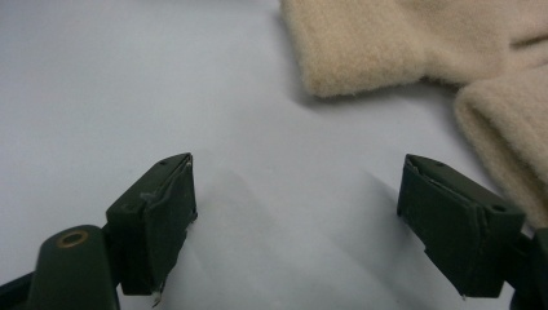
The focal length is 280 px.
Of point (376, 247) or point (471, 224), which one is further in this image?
point (376, 247)

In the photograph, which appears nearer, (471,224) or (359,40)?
(471,224)

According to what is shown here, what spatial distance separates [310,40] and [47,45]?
13.9 cm

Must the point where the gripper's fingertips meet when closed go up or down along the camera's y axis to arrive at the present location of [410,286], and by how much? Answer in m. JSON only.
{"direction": "down", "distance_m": 0.037}

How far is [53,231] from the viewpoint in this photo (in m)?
0.10

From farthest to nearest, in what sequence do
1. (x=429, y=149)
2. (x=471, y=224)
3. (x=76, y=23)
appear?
(x=76, y=23), (x=429, y=149), (x=471, y=224)

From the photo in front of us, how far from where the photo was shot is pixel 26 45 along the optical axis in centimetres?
14.9

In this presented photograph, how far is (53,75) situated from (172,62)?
0.06 meters

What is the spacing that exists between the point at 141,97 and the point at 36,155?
4.8 cm

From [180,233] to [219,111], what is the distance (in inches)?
2.55

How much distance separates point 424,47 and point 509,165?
0.06 m

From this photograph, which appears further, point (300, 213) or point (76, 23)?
point (76, 23)

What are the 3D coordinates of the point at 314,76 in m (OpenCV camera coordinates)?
(0.017, -0.033, 0.119)

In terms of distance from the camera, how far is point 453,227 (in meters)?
0.07

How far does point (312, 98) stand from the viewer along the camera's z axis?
131 millimetres

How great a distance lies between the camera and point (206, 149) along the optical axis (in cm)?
11.8

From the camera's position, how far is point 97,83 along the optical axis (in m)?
0.14

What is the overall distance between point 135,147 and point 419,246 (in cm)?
11.7

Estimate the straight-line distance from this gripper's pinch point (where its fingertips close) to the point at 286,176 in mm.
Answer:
4

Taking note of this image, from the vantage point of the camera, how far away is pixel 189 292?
91mm

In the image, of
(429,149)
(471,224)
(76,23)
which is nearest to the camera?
(471,224)

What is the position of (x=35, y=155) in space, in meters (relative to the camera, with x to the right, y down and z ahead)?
(-0.099, 0.000, 0.116)

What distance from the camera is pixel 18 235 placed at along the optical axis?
0.328ft

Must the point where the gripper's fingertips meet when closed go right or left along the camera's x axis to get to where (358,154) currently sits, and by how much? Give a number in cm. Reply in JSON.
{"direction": "right", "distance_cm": 2.7}

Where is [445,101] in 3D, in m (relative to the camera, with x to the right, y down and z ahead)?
(0.081, -0.025, 0.132)

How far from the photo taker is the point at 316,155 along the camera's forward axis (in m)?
0.12

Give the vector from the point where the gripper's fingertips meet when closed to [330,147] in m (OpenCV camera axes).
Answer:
(0.015, -0.009, 0.006)
